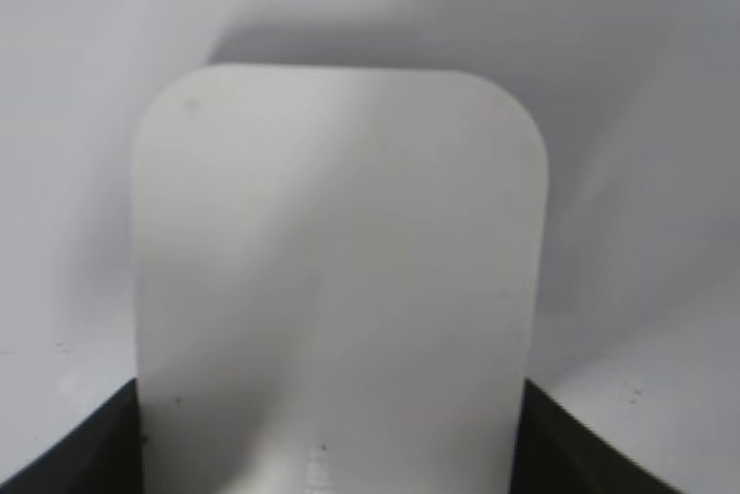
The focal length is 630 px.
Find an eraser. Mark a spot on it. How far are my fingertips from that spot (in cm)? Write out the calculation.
Where the fingertips would meet: pixel (322, 415), depth ≈ 12.1 cm
Eraser: pixel (332, 332), depth ≈ 9.9 cm
Forward = object depth − fingertip depth = 9.9 − 12.1 = -2.2 cm
Right of the fingertips ≈ 0.2 cm
Down from the fingertips ≈ -1.8 cm
Total distance = √(forward² + right² + down²) = √((-2.2)² + 0.2² + (-1.8)²) = 2.8 cm
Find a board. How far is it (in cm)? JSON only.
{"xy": [16, 228], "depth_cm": 12.9}
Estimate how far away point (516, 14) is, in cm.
11.1
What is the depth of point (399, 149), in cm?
9.1
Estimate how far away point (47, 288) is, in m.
0.133
